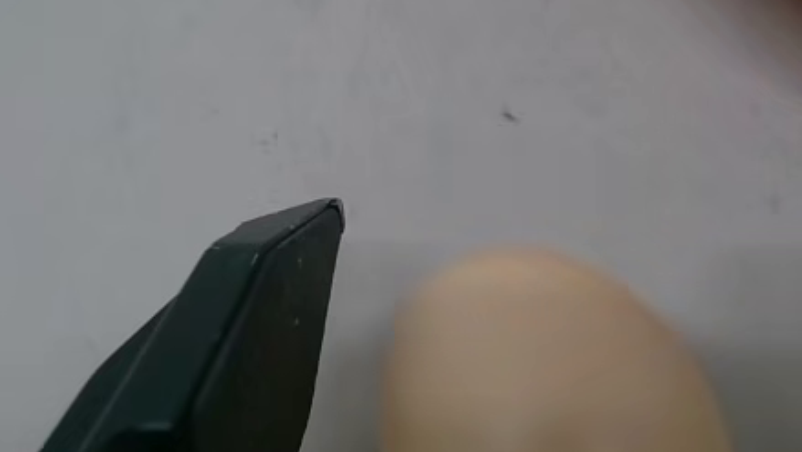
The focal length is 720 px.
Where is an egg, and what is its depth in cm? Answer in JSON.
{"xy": [558, 425], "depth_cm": 8.2}
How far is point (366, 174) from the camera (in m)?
0.122
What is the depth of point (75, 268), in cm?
11.0
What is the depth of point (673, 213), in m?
0.119
